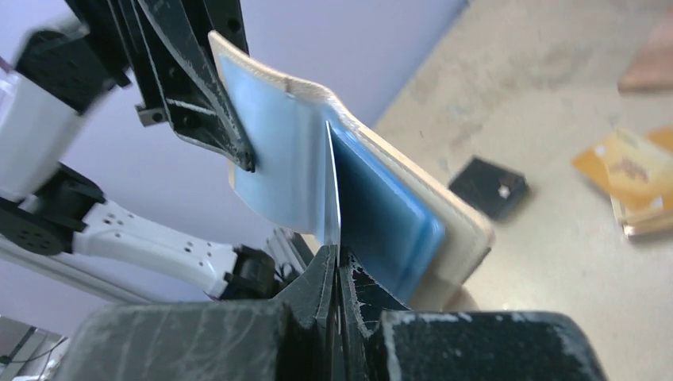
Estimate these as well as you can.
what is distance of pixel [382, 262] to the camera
approximately 0.138 meters

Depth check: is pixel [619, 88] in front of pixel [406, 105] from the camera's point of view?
yes

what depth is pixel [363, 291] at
approximately 0.090 meters

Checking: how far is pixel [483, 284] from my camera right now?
approximately 0.369 meters

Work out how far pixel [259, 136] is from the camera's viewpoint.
approximately 0.165 meters

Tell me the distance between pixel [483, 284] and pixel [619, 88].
approximately 0.259 meters

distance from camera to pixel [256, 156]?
approximately 0.176 meters

